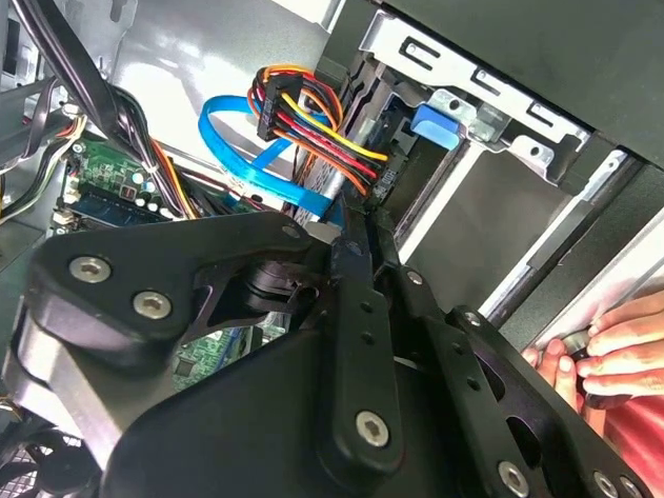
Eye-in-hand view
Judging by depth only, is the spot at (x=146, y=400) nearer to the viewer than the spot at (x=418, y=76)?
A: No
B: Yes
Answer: B
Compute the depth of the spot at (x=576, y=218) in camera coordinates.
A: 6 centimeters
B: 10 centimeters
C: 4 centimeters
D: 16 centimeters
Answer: D
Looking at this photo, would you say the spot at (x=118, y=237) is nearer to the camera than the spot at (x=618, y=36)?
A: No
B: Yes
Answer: B
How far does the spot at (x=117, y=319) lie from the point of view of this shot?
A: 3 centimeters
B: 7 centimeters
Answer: B
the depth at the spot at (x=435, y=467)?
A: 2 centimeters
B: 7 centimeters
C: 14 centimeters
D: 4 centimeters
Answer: B
